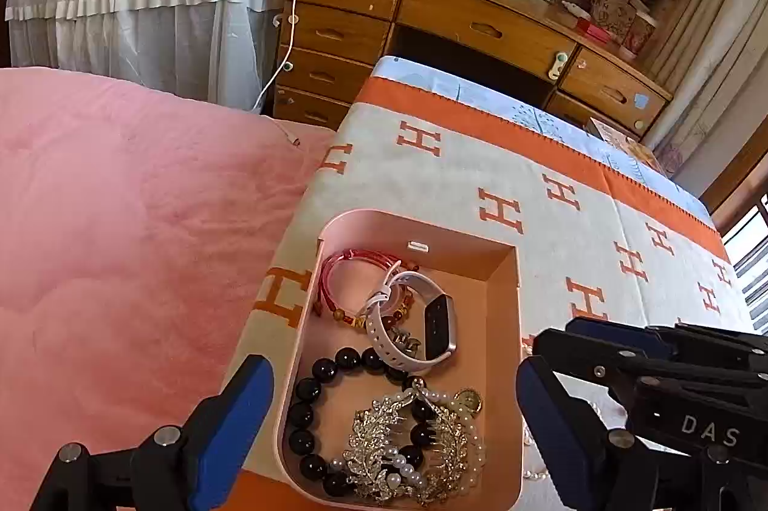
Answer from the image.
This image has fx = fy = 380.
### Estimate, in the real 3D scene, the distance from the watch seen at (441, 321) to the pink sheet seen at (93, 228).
They're about 43.5 centimeters apart.

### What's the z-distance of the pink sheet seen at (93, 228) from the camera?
Around 36.2 centimeters.

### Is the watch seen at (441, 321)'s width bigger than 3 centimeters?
Yes.

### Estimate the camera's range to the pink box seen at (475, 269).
Around 27.7 centimeters.

